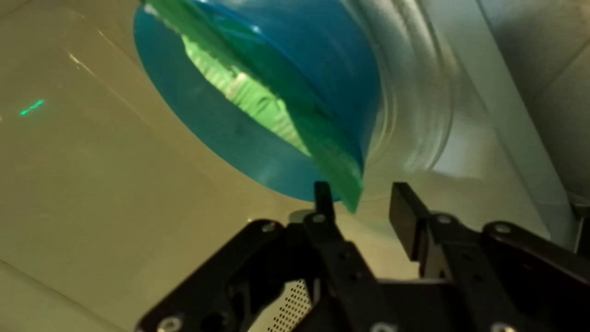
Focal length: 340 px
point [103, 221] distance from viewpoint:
29.5 centimeters
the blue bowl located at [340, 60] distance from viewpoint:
12.7 centimeters
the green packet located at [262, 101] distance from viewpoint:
11.8 centimeters
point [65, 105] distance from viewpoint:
28.4 centimeters
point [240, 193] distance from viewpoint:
36.9 centimeters
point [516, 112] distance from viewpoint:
16.9 centimeters
